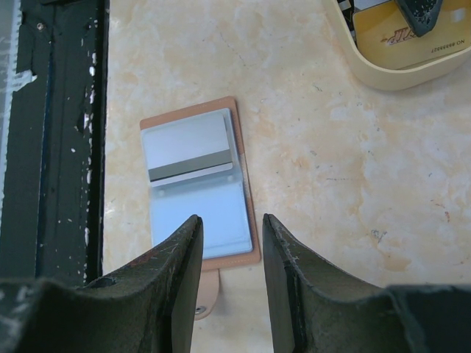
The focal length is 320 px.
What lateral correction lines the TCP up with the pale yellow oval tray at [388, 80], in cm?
12.1 centimeters to the right
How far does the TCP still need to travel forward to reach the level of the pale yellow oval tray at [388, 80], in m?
Roughly 0.140 meters
